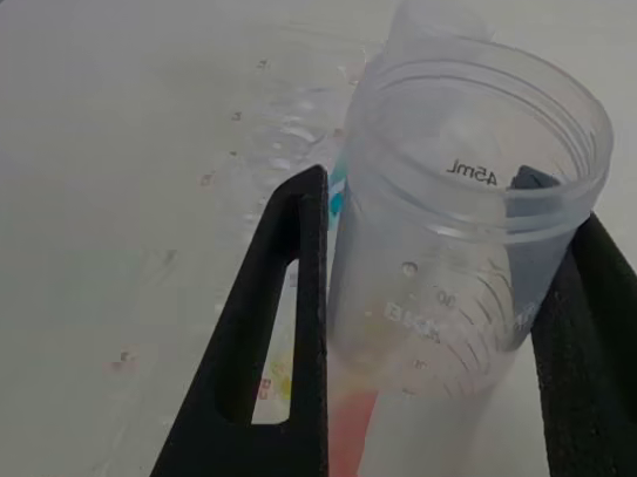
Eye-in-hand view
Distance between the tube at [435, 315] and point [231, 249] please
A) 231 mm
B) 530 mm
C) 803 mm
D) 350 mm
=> A
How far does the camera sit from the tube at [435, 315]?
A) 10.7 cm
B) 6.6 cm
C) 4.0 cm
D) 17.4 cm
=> A
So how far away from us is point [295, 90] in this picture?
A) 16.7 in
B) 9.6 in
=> A
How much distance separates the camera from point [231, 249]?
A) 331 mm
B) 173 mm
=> A
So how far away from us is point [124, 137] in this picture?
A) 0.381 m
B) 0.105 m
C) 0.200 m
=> A
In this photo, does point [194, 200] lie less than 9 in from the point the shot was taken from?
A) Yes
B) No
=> B
